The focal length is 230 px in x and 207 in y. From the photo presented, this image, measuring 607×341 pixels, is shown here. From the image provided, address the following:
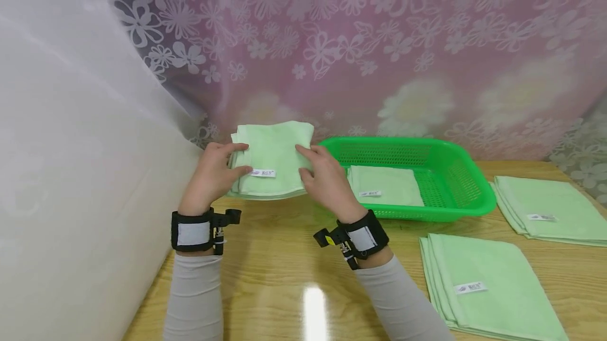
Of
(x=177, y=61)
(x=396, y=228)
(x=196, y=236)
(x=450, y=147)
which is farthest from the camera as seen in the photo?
(x=450, y=147)

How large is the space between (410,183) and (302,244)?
32.4 centimetres

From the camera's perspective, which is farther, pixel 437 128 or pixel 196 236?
pixel 437 128

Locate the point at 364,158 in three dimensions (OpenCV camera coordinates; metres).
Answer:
(0.194, -0.039, 0.679)

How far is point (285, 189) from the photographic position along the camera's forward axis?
0.431 m

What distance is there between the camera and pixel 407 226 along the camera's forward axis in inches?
20.70

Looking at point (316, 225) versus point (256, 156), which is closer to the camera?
point (256, 156)

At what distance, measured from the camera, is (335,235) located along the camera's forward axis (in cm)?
33.2

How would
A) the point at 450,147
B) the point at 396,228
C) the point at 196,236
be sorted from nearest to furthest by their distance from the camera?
1. the point at 196,236
2. the point at 396,228
3. the point at 450,147

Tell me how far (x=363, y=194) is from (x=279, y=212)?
22.3 centimetres

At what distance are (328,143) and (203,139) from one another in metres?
0.353

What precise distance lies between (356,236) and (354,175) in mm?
339

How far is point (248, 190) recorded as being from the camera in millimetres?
418

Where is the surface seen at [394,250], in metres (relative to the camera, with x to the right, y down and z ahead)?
(0.203, 0.188, 0.486)

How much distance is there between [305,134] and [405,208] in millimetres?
277

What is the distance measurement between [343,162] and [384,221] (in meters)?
0.227

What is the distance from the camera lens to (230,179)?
36.4 centimetres

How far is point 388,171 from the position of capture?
618 mm

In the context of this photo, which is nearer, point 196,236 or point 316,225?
point 196,236

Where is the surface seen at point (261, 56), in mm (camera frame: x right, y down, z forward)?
(-75, -249, 449)

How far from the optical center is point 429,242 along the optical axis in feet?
1.579

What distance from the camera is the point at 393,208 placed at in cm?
49.5

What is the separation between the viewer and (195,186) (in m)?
0.334
